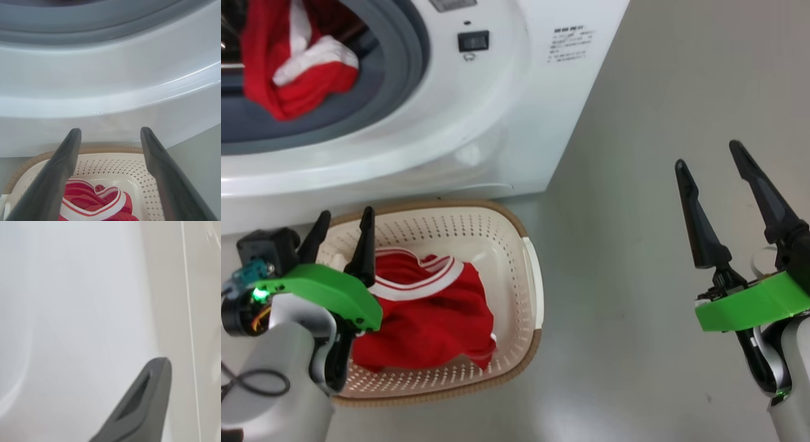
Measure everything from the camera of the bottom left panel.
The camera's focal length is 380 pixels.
- I need to know if the spot at pixel <208, 359> is closer than 20 centimetres to the camera.
- no
- Which of the spot at pixel <209, 425> or the washing machine at pixel <111, 262> is the shorter distance from the camera?
- the washing machine at pixel <111, 262>
- whether the spot at pixel <14, 332> is farther from the viewer than the spot at pixel <171, 343>
- yes
- Quick one: the spot at pixel <87, 234> or the spot at pixel <209, 307>, which is farther out from the camera?
- the spot at pixel <209, 307>
